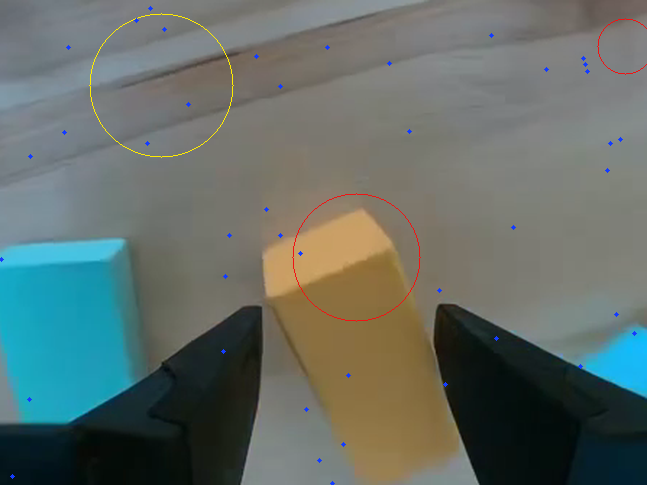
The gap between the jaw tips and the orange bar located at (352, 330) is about 0.9 centimetres.
